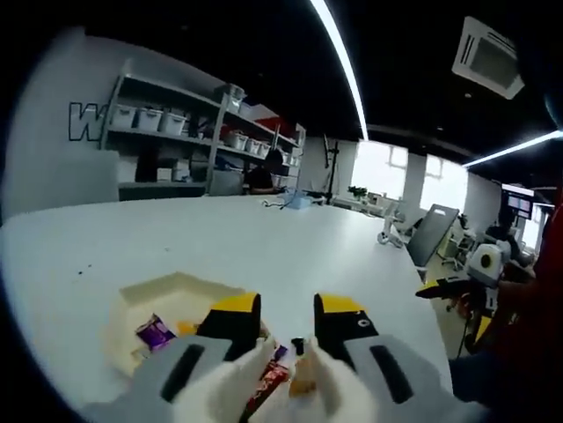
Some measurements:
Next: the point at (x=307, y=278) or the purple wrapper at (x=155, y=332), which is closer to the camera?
the purple wrapper at (x=155, y=332)
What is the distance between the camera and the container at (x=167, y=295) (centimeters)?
21.9 centimeters
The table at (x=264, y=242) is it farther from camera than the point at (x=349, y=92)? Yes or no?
no
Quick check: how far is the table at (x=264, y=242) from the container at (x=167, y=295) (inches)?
14.1 inches
